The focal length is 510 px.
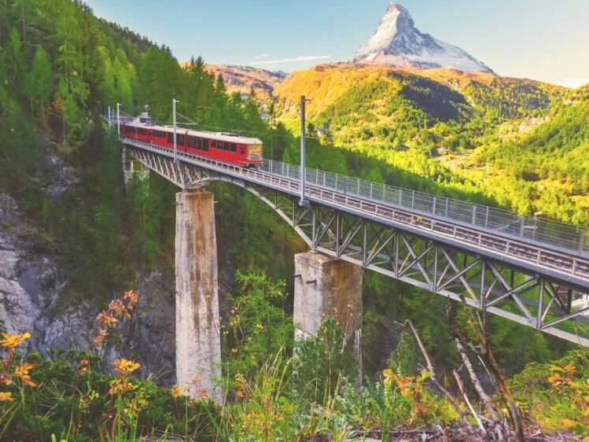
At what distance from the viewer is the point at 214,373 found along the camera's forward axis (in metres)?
11.9

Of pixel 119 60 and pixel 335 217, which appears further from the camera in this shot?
pixel 335 217

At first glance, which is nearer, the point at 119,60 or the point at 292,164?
the point at 119,60

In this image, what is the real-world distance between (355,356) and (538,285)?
4.12 metres

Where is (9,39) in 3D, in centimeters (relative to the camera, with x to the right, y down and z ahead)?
(-457, -291, 829)

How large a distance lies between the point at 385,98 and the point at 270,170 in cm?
502

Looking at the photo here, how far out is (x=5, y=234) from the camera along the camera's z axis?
8.16 m

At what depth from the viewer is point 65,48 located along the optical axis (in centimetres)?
829

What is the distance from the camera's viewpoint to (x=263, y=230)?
1358 cm

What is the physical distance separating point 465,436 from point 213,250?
423 inches

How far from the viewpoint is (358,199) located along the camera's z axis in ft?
33.7

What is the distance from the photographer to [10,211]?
8.41 meters

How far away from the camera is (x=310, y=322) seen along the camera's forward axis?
11.6 metres

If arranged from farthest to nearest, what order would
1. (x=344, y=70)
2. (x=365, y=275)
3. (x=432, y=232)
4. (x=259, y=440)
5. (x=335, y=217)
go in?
(x=365, y=275) → (x=335, y=217) → (x=432, y=232) → (x=344, y=70) → (x=259, y=440)

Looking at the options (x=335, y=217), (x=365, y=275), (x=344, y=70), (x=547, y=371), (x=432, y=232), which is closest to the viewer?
(x=547, y=371)

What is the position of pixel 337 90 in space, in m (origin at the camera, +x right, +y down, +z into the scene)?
(0.66, -1.99, 7.81)

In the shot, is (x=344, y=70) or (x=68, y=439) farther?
(x=344, y=70)

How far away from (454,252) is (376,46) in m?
4.00

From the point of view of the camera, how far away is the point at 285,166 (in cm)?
1220

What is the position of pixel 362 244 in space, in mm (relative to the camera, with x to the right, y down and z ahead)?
(1585, 561, 11926)

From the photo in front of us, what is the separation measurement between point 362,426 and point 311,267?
23.9 ft

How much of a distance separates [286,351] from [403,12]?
5884 mm

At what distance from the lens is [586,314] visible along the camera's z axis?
670 cm
